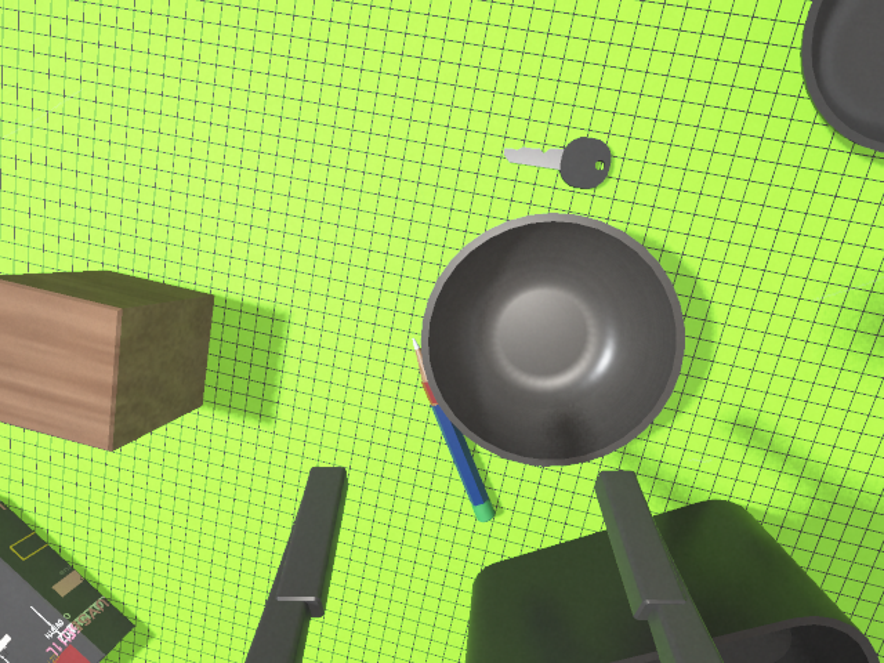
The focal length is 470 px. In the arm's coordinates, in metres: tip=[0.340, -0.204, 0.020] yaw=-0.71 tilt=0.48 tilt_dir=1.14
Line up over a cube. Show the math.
Cube: pixel (100, 354)
Spot straight below the gripper: (486, 379)
Offset right in the picture ≈ -0.143 m
Offset up in the picture ≈ 0.016 m
Picture right, in the arm's axes = (cos(yaw), sin(yaw)) = (cos(-0.71), sin(-0.71)) = (0.758, -0.652)
Picture up, in the arm's axes = (-sin(yaw), cos(yaw)) = (0.652, 0.758)
Move = offset right × picture right + offset up × picture up = -0.143 × (0.758, -0.652) + 0.016 × (0.652, 0.758) = (-0.098, 0.105) m
New position = tip + move = (0.340, -0.204) + (-0.098, 0.105) = (0.242, -0.099) m
Length of the move = √((-0.098)² + 0.105²) = 0.144 m
Already lined up (within 0.02 m)? 0.144 ≥ 0.02, so no
